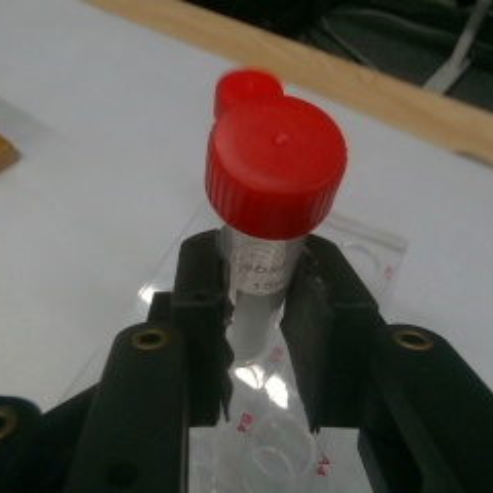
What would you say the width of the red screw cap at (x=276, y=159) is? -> Looks like 1.6 cm.
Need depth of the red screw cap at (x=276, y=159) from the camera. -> 5.4 cm from the camera.
